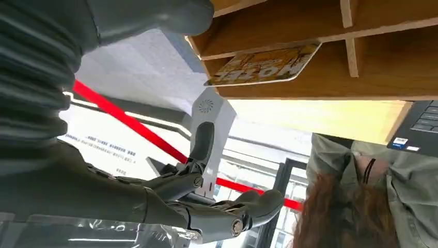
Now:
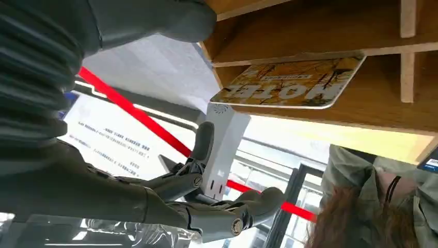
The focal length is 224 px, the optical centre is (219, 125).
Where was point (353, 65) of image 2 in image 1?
[313, 50]
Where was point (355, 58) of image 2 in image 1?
[314, 45]
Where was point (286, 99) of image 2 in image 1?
[264, 77]
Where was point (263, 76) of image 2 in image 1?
[245, 63]
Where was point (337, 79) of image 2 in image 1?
[301, 60]
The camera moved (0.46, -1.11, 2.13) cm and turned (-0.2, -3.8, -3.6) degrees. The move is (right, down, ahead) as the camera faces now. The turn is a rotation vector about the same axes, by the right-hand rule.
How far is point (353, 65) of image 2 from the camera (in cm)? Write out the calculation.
Same point in image 1: (313, 50)
Lens distortion: small
Without the rotation = (313, 50) rotated by (0.2, 3.8, 3.6) degrees = (336, 53)
Shift in x = 336 - 353 = -17 px
Pixels from centre = 336 - 219 = 117 px
Depth = (focal length * move right - pixels from centre * move ahead) / shift = (224 * 0.46 - 117 * 2.13) / (-17) = (103.04 - 249.21) / (-17) = -146.17 / (-17) = 8.6 cm
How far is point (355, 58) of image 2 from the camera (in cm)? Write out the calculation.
Same point in image 1: (314, 45)
Lens distortion: small
Without the rotation = (314, 45) rotated by (0.2, 3.8, 3.6) degrees = (337, 48)
Shift in x = 337 - 355 = -18 px
Pixels from centre = 337 - 219 = 118 px
Depth = (focal length * move right - pixels from centre * move ahead) / shift = (224 * 0.46 - 118 * 2.13) / (-18) = (103.04 - 251.34) / (-18) = -148.3 / (-18) = 8.2 cm
